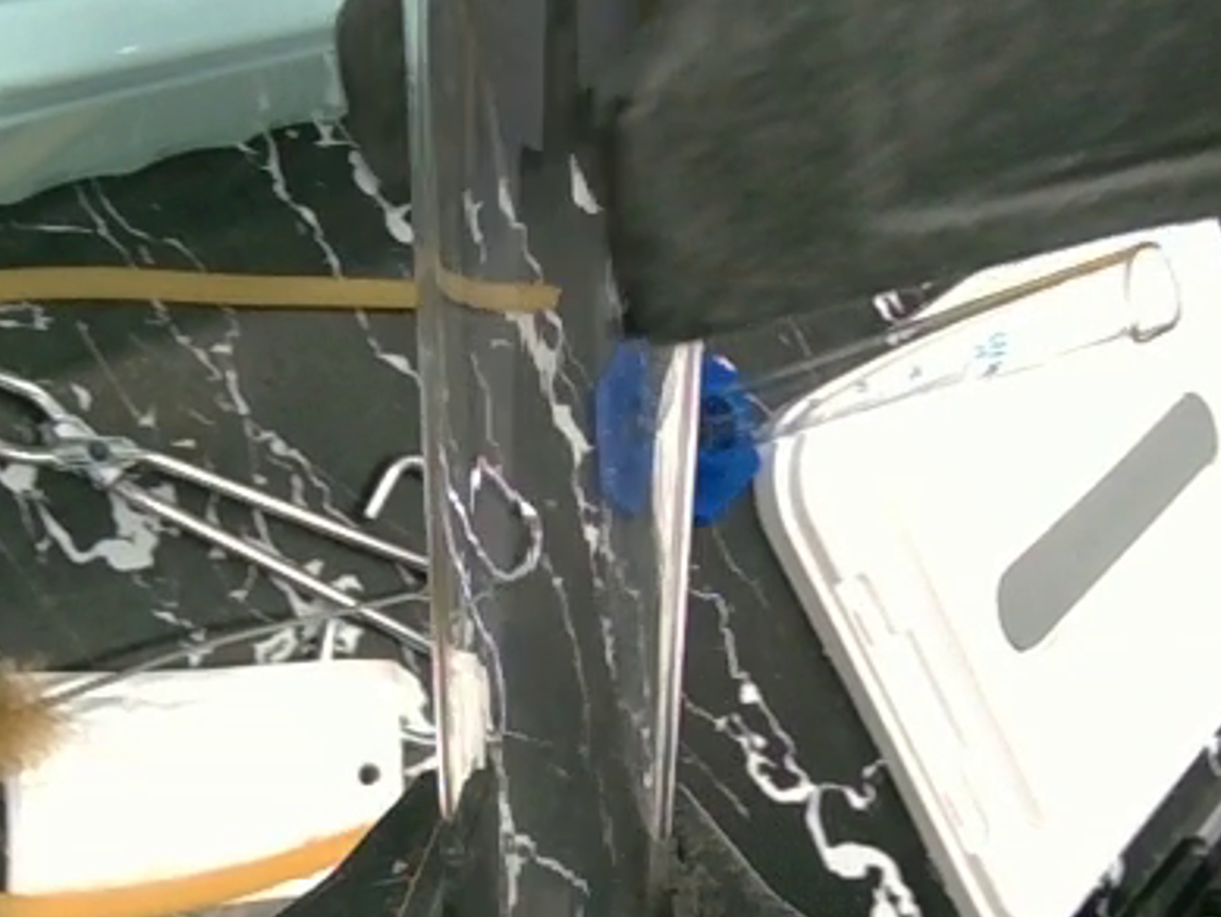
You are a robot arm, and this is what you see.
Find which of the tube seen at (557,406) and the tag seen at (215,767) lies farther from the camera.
the tag

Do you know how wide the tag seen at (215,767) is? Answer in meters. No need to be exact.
0.05 m

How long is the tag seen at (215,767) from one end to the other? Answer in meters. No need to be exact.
0.10 m

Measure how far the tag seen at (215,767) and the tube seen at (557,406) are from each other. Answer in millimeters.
259 mm

